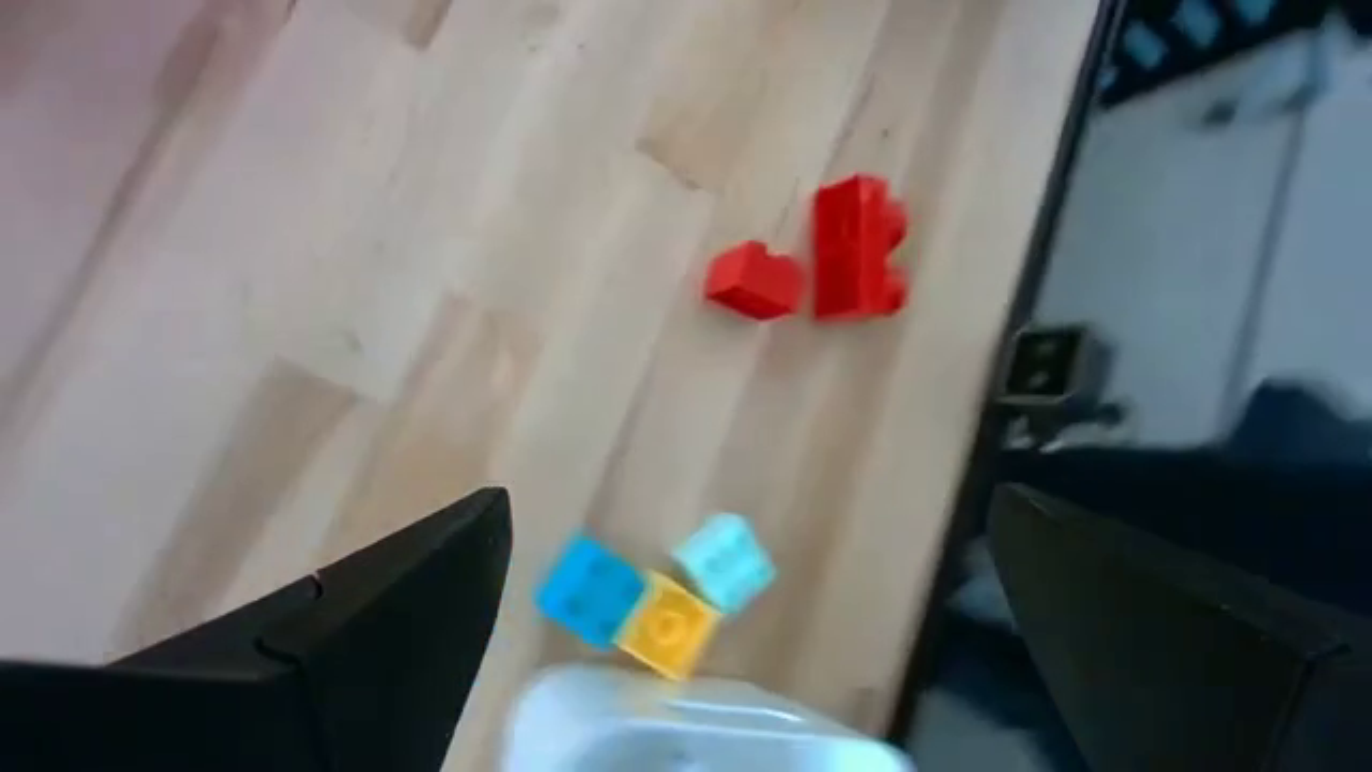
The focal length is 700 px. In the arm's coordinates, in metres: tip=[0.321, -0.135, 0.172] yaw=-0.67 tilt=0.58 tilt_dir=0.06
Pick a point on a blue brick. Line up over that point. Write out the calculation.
Blue brick: pixel (592, 586)
Going straight down, the gripper lands at: (512, 451)
Gap right in the image ≈ 0.027 m
Gap up in the image ≈ -0.052 m
Image right, in the arm's axes = (cos(yaw), sin(yaw)) = (cos(-0.67), sin(-0.67)) = (0.784, -0.621)
Image up, in the arm's axes = (-sin(yaw), cos(yaw)) = (0.621, 0.784)
Move = gap right × image right + gap up × image up = 0.027 × (0.784, -0.621) + (-0.052) × (0.621, 0.784) = (-0.011, -0.058) m
New position = tip + move = (0.321, -0.135) + (-0.011, -0.058) = (0.310, -0.193) m
Length of the move = √((-0.011)² + (-0.058)²) = 0.059 m
Lined up before moving (within 0.02 m)? 0.059 ≥ 0.02, so no
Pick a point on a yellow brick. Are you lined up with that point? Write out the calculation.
Yellow brick: pixel (669, 629)
Going straight down, the gripper lands at: (512, 451)
Gap right in the image ≈ 0.059 m
Gap up in the image ≈ -0.072 m
Image right, in the arm's axes = (cos(yaw), sin(yaw)) = (cos(-0.67), sin(-0.67)) = (0.784, -0.621)
Image up, in the arm's axes = (-sin(yaw), cos(yaw)) = (0.621, 0.784)
Move = gap right × image right + gap up × image up = 0.059 × (0.784, -0.621) + (-0.072) × (0.621, 0.784) = (0.002, -0.093) m
New position = tip + move = (0.321, -0.135) + (0.002, -0.093) = (0.323, -0.228) m
Length of the move = √(0.002² + (-0.093)²) = 0.093 m
Lined up (within 0.02 m)? 0.093 ≥ 0.02, so no
